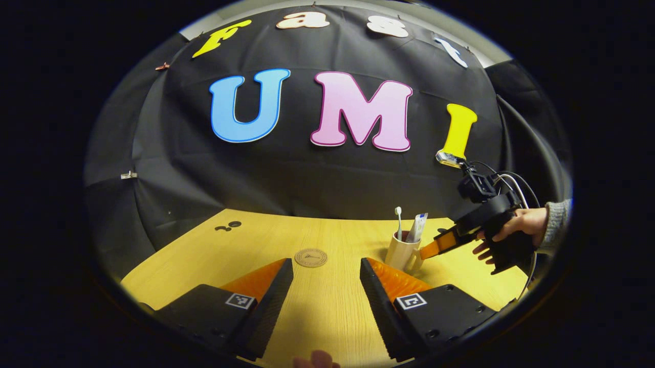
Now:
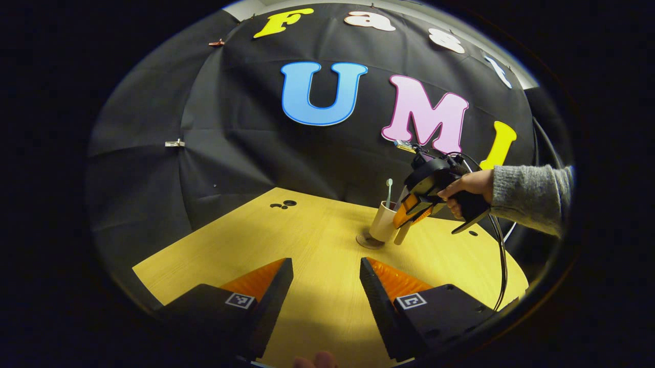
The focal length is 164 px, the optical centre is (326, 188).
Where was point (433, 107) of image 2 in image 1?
[367, 100]
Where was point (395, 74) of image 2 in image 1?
[321, 72]
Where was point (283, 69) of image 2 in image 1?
[211, 88]
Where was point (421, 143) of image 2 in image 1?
[359, 142]
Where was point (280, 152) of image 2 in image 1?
[218, 173]
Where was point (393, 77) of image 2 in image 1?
[319, 76]
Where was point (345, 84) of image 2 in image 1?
[268, 93]
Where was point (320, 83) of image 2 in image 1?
[244, 96]
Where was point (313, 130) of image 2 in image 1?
[246, 146]
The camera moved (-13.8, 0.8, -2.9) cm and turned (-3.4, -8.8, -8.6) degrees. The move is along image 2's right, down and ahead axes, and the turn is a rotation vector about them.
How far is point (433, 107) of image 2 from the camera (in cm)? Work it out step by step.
Same point in image 1: (367, 100)
Lens distortion: too large to triangulate
Depth by eye ≈ 45.0 cm
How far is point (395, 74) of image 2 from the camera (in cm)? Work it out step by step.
Same point in image 1: (321, 72)
Lens distortion: too large to triangulate
Depth by eye ≈ 42.3 cm
